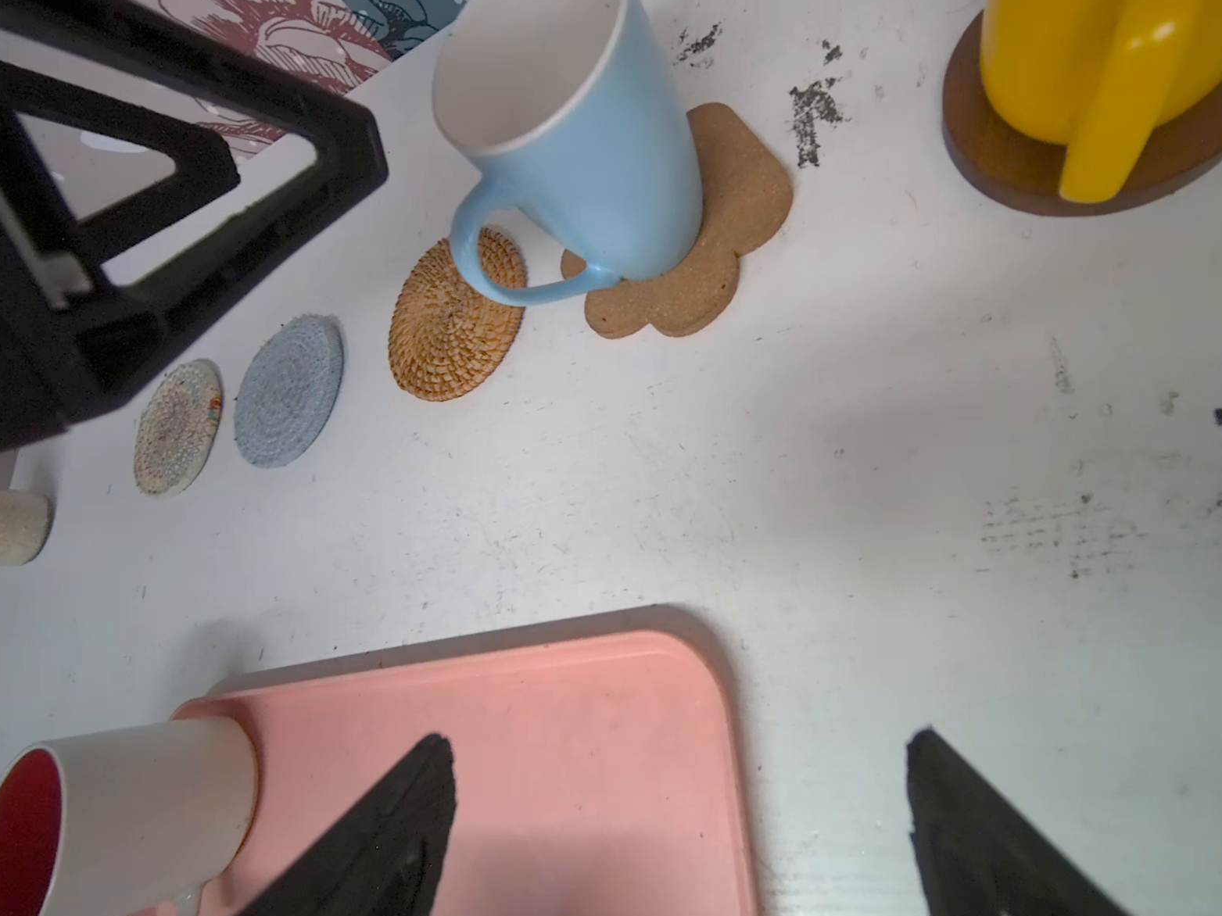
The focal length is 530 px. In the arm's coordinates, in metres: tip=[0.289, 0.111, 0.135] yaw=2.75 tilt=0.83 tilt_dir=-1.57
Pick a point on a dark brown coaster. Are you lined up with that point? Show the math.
Dark brown coaster: at (1008, 163)
Spot straight below the gripper: (803, 689)
Offset right in the picture ≈ 0.095 m
Offset up in the picture ≈ 0.186 m
Picture right, in the arm's axes = (cos(yaw), sin(yaw)) = (cos(2.75), sin(2.75)) = (-0.924, 0.382)
Picture up, in the arm's axes = (-sin(yaw), cos(yaw)) = (-0.382, -0.924)
Move = offset right × picture right + offset up × picture up = 0.095 × (-0.924, 0.382) + 0.186 × (-0.382, -0.924) = (-0.159, -0.136) m
Target = tip + move = (0.289, 0.111) + (-0.159, -0.136) = (0.130, -0.025) m
Length of the move = √((-0.159)² + (-0.136)²) = 0.209 m
Lined up (within 0.02 m)? 0.209 ≥ 0.02, so no
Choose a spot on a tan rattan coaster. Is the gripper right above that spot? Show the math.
Tan rattan coaster: at (456, 330)
Spot straight below the gripper: (803, 689)
Offset right in the picture ≈ -0.198 m
Offset up in the picture ≈ 0.182 m
Picture right, in the arm's axes = (cos(yaw), sin(yaw)) = (cos(2.75), sin(2.75)) = (-0.924, 0.382)
Picture up, in the arm's axes = (-sin(yaw), cos(yaw)) = (-0.382, -0.924)
Move = offset right × picture right + offset up × picture up = -0.198 × (-0.924, 0.382) + 0.182 × (-0.382, -0.924) = (0.113, -0.244) m
Target = tip + move = (0.289, 0.111) + (0.113, -0.244) = (0.402, -0.133) m
Length of the move = √(0.113² + (-0.244)²) = 0.269 m
Lined up (within 0.02 m)? 0.269 ≥ 0.02, so no
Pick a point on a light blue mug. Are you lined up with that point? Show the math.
Light blue mug: at (601, 180)
Spot straight below the gripper: (803, 689)
Offset right in the picture ≈ -0.049 m
Offset up in the picture ≈ 0.169 m
Picture right, in the arm's axes = (cos(yaw), sin(yaw)) = (cos(2.75), sin(2.75)) = (-0.924, 0.382)
Picture up, in the arm's axes = (-sin(yaw), cos(yaw)) = (-0.382, -0.924)
Move = offset right × picture right + offset up × picture up = -0.049 × (-0.924, 0.382) + 0.169 × (-0.382, -0.924) = (-0.019, -0.175) m
Target = tip + move = (0.289, 0.111) + (-0.019, -0.175) = (0.270, -0.064) m
Length of the move = √((-0.019)² + (-0.175)²) = 0.176 m
Lined up (within 0.02 m)? 0.176 ≥ 0.02, so no
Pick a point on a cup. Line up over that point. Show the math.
Cup: at (116, 821)
Spot straight below the gripper: (803, 689)
Offset right in the picture ≈ -0.309 m
Offset up in the picture ≈ -0.063 m
Picture right, in the arm's axes = (cos(yaw), sin(yaw)) = (cos(2.75), sin(2.75)) = (-0.924, 0.382)
Picture up, in the arm's axes = (-sin(yaw), cos(yaw)) = (-0.382, -0.924)
Move = offset right × picture right + offset up × picture up = -0.309 × (-0.924, 0.382) + (-0.063) × (-0.382, -0.924) = (0.310, -0.060) m
Target = tip + move = (0.289, 0.111) + (0.310, -0.060) = (0.599, 0.051) m
Length of the move = √(0.310² + (-0.060)²) = 0.316 m
Lined up before moving (within 0.02 m)? 0.316 ≥ 0.02, so no
